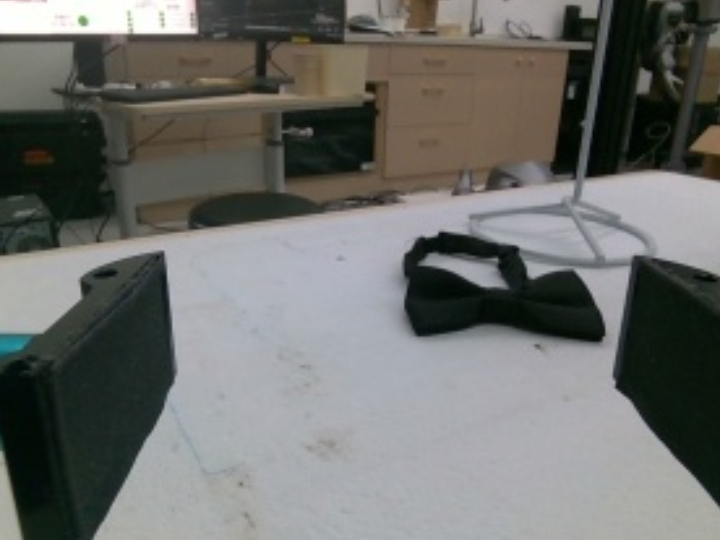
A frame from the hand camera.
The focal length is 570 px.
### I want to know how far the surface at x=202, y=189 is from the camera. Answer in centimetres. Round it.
194 cm

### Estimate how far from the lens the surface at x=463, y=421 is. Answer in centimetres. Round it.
22 cm

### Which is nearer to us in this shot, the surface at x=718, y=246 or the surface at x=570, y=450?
the surface at x=570, y=450

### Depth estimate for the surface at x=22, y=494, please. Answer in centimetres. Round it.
6 cm

